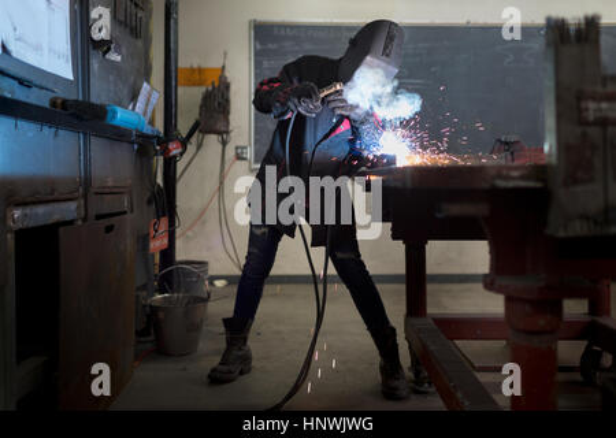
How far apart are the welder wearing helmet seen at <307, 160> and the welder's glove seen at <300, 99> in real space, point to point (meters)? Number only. 0.41
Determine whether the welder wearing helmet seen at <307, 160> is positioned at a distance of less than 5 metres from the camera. yes
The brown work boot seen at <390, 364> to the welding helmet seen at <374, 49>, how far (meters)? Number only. 1.34
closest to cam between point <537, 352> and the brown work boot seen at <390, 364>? point <537, 352>
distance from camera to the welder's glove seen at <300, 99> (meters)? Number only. 2.71
